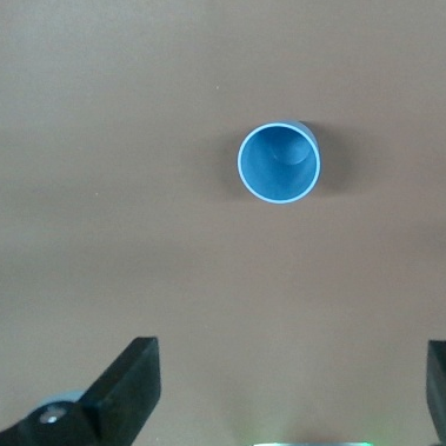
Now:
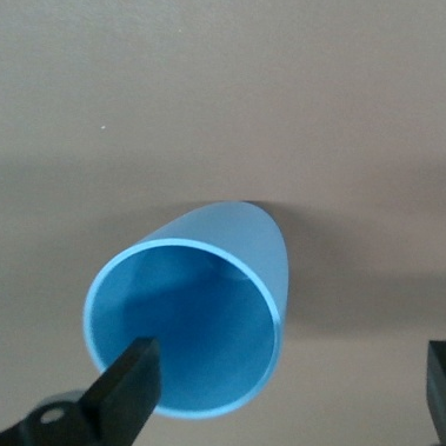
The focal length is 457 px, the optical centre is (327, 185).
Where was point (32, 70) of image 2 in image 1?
[180, 60]
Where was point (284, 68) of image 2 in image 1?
[309, 51]
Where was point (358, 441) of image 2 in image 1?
[360, 254]
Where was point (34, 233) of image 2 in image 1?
[182, 147]
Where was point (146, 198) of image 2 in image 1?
[241, 124]
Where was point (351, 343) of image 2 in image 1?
[353, 196]
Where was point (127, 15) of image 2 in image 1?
[228, 29]
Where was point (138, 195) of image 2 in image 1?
[236, 123]
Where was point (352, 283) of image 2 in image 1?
[351, 162]
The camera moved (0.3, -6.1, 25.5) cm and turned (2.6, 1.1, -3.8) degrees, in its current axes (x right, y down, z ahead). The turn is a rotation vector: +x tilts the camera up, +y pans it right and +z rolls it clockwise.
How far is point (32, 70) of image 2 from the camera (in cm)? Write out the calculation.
Match in image 1: (180, 60)
Lens distortion: small
Without the rotation = (180, 60) rotated by (-2.6, -1.1, 3.8) degrees = (180, 72)
Disparity in x = 180 - 32 = 148 px
Pixels from centre = 180 - 327 = -147 px
Depth = (focal length * move right - pixels from centre * move ahead) / disparity = (457 * 0.3 - (-147) * 25.5) / 148 = (137.1 - (-3748.5)) / 148 = 3885.6 / 148 = 26.3 cm
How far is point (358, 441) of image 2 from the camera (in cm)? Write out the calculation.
Match in image 1: (360, 254)
Lens distortion: small
Without the rotation = (360, 254) rotated by (-2.6, -1.1, 3.8) degrees = (346, 277)
Disparity in y = 277 - 441 = -164 px
Pixels from centre = 277 - 185 = 92 px
Depth = (focal length * move down - pixels from centre * move ahead) / disparity = (457 * (-6.1) - 92 * 25.5) / (-164) = (-2787.7 - 2346) / (-164) = -5133.7 / (-164) = 31.3 cm
